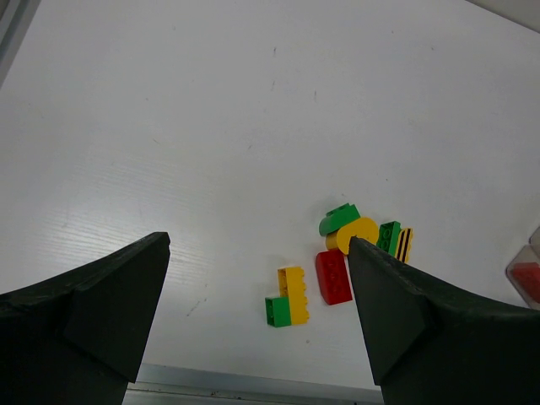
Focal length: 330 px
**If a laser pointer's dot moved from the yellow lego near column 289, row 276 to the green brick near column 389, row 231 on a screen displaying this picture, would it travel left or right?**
right

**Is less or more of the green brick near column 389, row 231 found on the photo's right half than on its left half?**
more

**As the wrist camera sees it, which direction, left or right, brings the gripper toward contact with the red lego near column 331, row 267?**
right

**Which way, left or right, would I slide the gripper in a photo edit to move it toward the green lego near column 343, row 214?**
right

